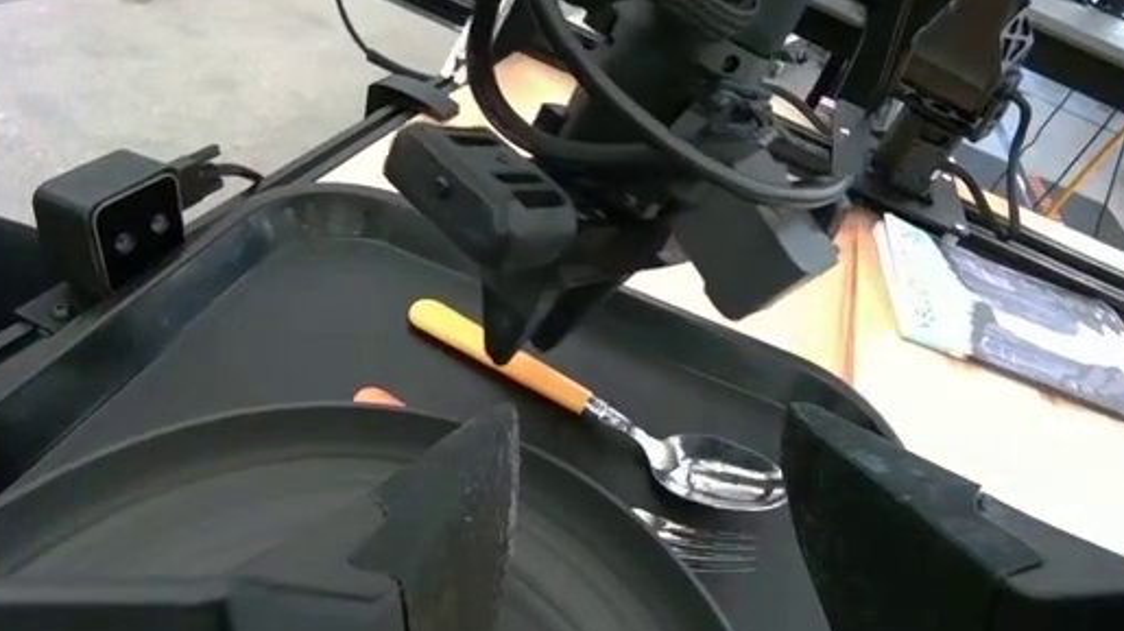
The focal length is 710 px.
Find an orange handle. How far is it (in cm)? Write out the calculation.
Pixel: (435, 317)
Endpoints: (411, 306), (585, 401)
Size in the image = √((585 − 411)² + (401 − 306)²) = 198 px
True size ≈ 9.5 cm
Distance = focal length × true size / size in the image = 710 × 9.5 / 198 = 34.1 cm
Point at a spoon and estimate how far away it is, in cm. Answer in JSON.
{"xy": [716, 474], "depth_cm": 32.3}
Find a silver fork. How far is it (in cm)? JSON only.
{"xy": [712, 551], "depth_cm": 29.6}
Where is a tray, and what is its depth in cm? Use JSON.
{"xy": [260, 324], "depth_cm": 31.3}
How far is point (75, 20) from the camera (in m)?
1.96
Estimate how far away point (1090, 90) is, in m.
0.90
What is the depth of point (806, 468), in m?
0.10
